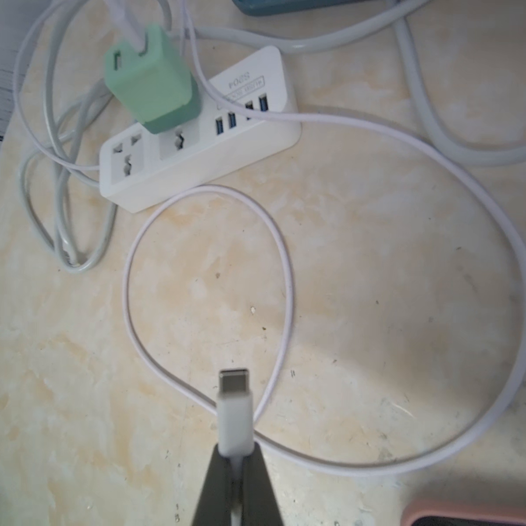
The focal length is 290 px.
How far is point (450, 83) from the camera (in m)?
0.158
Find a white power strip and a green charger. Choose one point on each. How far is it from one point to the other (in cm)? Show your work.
White power strip: at (200, 151), depth ≈ 19.3 cm
Green charger: at (150, 83), depth ≈ 16.9 cm
Difference across the image ≈ 3.7 cm
Depth difference = 19.3 − 16.9 = 2.4 cm
Total distance = √(difference across the image² + depth difference²) = √(3.7² + 2.4²) = 4.4 cm
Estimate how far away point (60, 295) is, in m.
0.288
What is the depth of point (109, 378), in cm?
24.4
